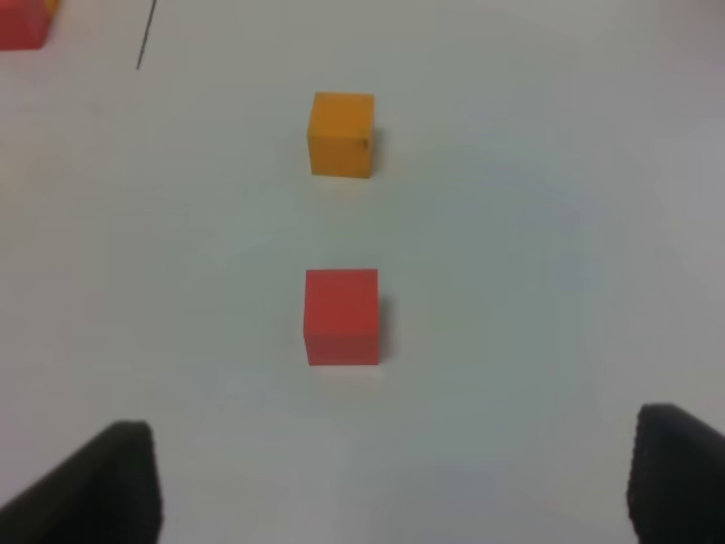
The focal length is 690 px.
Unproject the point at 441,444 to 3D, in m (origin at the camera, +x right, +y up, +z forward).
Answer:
(0.040, -0.091, 0.366)

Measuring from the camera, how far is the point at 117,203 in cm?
46.6

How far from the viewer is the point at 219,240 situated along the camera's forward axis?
1.466ft

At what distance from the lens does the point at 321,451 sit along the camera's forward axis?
1.194 feet

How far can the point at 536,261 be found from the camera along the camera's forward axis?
1.430ft

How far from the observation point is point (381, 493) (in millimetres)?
351

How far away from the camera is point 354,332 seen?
36.3cm

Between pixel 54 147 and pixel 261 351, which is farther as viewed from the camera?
pixel 54 147

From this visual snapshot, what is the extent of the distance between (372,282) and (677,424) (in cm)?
27.7

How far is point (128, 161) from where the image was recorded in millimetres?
488

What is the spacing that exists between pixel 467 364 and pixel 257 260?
0.147 meters

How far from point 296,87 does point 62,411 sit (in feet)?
0.952

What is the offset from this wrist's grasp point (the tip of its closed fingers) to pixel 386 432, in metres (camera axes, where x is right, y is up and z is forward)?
(0.009, -0.056, 0.250)

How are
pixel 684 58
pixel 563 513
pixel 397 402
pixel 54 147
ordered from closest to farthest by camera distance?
pixel 563 513 < pixel 397 402 < pixel 54 147 < pixel 684 58

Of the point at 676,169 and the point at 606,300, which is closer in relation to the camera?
the point at 606,300

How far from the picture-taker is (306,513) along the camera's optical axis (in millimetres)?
345

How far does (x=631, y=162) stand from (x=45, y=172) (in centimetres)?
40.6

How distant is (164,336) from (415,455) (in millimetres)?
161

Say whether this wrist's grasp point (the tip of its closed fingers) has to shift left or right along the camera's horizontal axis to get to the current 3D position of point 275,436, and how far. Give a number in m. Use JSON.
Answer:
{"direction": "left", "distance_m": 0.050}

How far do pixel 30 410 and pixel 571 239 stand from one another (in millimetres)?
336

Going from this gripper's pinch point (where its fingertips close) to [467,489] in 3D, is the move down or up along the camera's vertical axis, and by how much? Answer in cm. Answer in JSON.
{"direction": "down", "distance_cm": 8.0}

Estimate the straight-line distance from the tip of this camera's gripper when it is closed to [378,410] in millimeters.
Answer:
261

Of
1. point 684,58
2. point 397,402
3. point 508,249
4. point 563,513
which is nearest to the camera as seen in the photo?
point 563,513

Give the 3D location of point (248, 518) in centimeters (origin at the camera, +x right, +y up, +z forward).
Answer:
(-5.8, -12.2, 34.4)

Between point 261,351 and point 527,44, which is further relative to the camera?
point 527,44

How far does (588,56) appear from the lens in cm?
55.3

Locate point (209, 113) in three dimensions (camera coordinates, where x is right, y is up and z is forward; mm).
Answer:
(-116, 119, 517)
